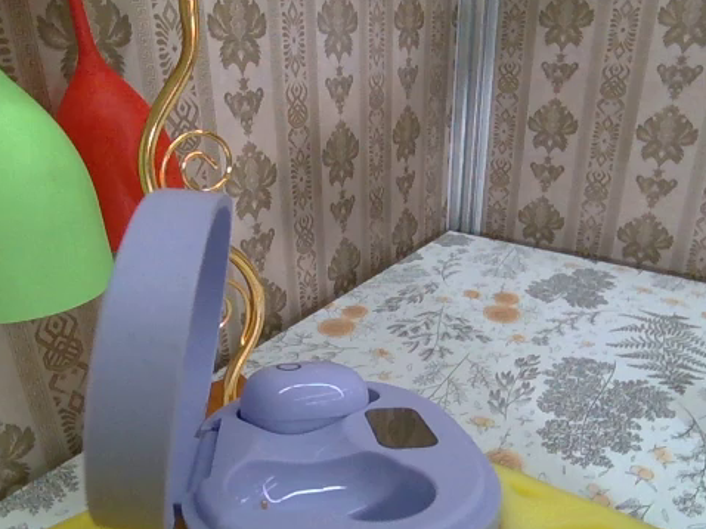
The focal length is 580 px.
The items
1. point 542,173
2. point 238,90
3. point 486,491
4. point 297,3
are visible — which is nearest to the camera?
point 486,491

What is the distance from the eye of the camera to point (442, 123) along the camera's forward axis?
0.830 metres

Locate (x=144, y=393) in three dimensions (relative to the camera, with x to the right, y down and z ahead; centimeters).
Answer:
(-1.9, 1.2, 5.1)

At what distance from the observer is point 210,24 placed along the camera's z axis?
47.2 cm

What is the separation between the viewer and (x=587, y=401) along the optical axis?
485 millimetres

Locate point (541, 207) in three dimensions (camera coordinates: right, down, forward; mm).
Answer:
(274, -82, 851)

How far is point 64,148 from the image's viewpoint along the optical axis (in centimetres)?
27.3

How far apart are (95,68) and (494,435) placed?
1.251 ft

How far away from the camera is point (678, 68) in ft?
2.295

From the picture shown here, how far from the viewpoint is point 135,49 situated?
0.422m

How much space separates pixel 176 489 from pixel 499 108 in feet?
2.781

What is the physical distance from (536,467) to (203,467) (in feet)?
1.292

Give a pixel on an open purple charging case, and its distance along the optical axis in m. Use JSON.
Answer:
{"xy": [350, 526], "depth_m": 0.056}

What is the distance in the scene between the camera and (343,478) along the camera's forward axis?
0.233 ft

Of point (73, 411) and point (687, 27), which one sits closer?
point (73, 411)

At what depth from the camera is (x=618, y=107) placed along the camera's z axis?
75.1cm

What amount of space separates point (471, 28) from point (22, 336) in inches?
26.76

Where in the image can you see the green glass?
(5, 185)

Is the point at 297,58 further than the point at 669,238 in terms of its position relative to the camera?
No

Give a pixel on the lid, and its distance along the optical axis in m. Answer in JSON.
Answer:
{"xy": [151, 362], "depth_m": 0.050}
